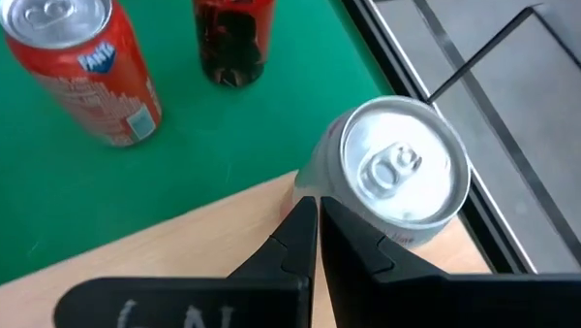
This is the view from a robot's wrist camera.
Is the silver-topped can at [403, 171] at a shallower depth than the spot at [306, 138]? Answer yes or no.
Yes.
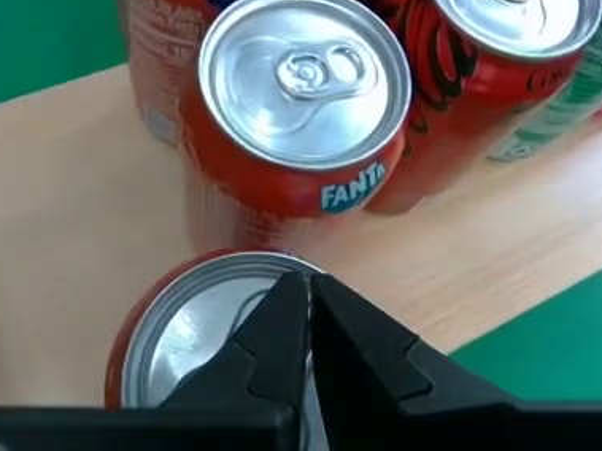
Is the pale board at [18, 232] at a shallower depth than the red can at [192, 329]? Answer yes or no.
No.
